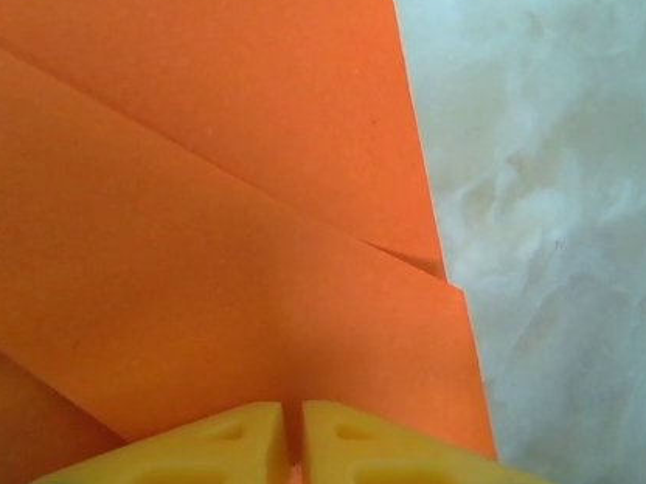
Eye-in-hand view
depth of the paper at (154, 185) ... 8 cm
pixel (482, 444) observed depth ... 12 cm
line length the paper at (154, 185) to pixel (52, 449) ... 4 cm
pixel (356, 61) camera range ... 9 cm
pixel (52, 449) depth from viewpoint ... 8 cm
pixel (72, 387) observed depth ... 8 cm
pixel (121, 92) depth estimate ... 7 cm
